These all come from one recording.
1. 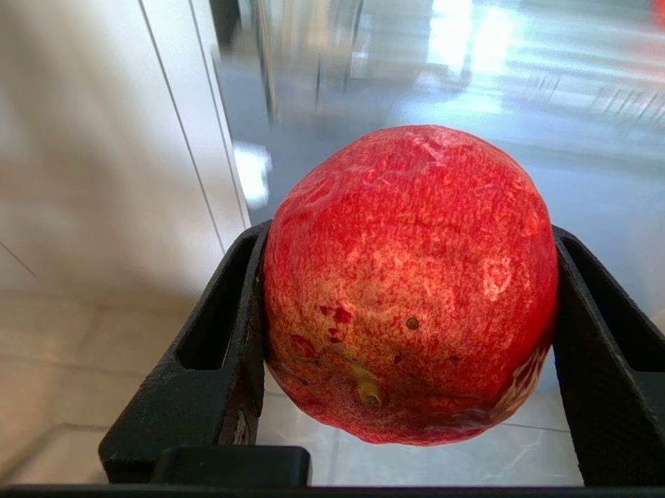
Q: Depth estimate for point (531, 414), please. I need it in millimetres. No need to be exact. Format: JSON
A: {"result_mm": 980}
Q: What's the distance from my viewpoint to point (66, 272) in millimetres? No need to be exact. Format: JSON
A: {"result_mm": 972}
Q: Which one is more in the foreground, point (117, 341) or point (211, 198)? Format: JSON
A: {"result": "point (211, 198)"}
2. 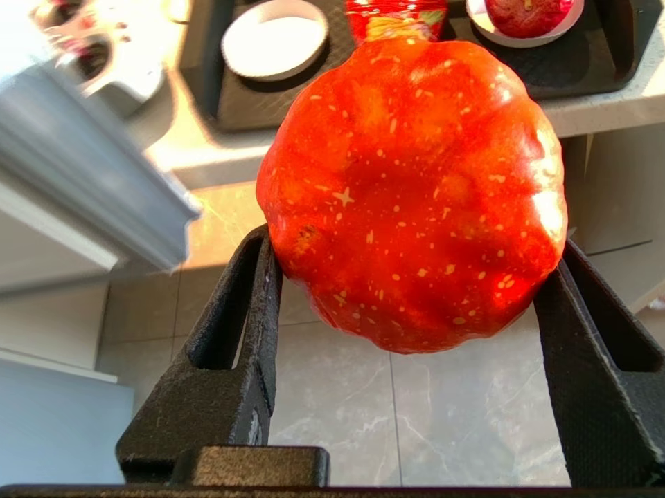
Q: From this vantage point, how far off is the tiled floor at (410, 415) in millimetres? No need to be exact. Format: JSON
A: {"result_mm": 1081}
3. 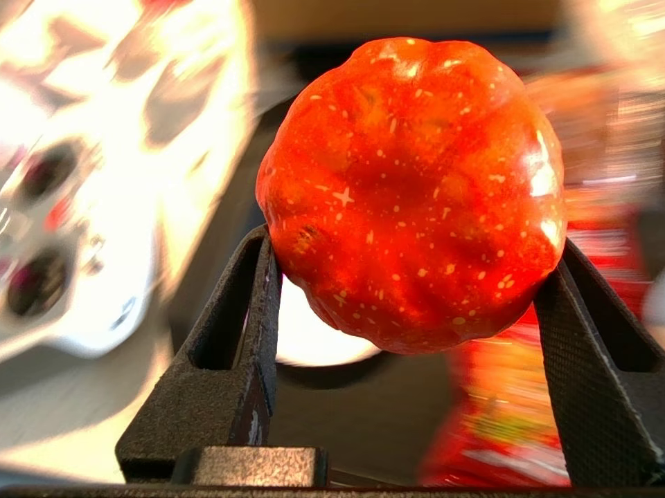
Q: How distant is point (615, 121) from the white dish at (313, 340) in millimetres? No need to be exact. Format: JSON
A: {"result_mm": 232}
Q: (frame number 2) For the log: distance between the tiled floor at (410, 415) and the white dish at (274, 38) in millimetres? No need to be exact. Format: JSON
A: {"result_mm": 908}
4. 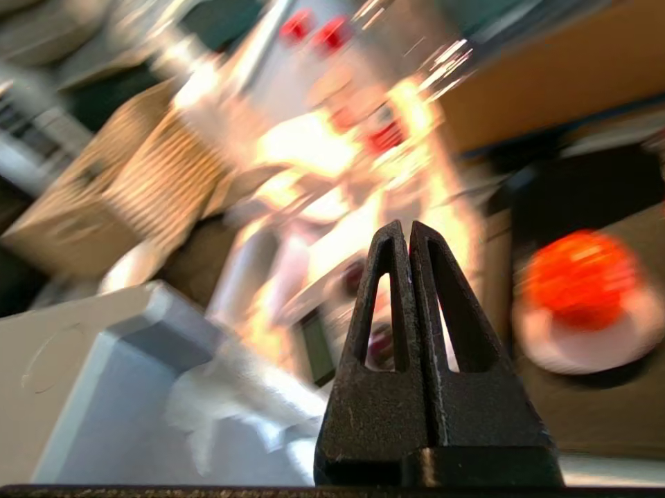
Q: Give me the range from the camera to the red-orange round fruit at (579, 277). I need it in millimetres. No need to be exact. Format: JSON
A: {"result_mm": 334}
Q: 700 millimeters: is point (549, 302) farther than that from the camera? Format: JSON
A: {"result": false}
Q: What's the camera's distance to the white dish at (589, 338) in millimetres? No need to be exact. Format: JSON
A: {"result_mm": 353}
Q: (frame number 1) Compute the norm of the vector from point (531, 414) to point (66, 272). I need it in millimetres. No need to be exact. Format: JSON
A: {"result_mm": 1053}
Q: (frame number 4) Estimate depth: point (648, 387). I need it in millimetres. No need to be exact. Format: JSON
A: {"result_mm": 311}
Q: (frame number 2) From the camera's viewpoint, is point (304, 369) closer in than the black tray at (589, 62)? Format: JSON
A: {"result": false}
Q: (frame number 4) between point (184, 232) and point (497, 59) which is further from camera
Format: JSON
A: {"result": "point (184, 232)"}
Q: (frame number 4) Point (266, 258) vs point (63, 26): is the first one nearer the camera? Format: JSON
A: {"result": true}
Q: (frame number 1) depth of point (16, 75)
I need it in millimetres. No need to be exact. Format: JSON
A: {"result_mm": 556}
